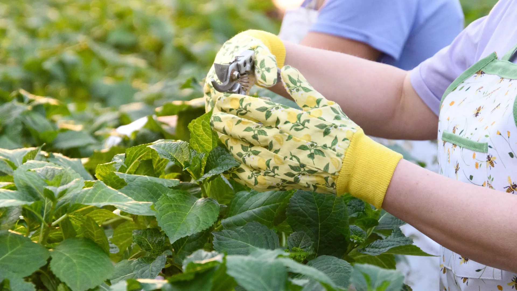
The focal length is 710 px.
Input: how far away is the yellow gardening glove at x=303, y=145 from the camera in this shot
[m] No need to be exact. Number only.
Output: 0.82
Input: how far away is the ribbed yellow cuff at x=367, y=170 from the camera in this shot
[m] No need to be exact. Number only.
Output: 0.81
Input: how far away is the spot at x=303, y=207 from the camera in this shot
[m] No need to be exact. Number only.
Output: 0.84
Input: how far away is the t-shirt sleeve at x=447, y=65 from the camera in this shot
[m] No need to be exact. Number only.
Output: 1.11
